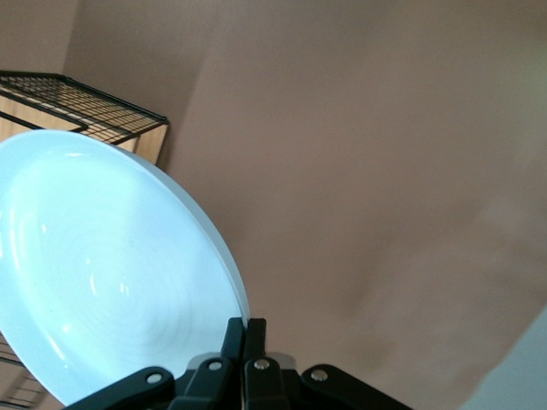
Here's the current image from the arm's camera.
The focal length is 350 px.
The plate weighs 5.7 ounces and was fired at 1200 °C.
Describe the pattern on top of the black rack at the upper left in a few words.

A wire grid

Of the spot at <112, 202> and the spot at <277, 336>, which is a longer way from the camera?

The spot at <277, 336>

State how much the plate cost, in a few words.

Can't tell from the photo.

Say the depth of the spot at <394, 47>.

487mm

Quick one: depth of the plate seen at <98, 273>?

186mm

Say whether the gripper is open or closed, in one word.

Closed

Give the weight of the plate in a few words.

5.7 ounces

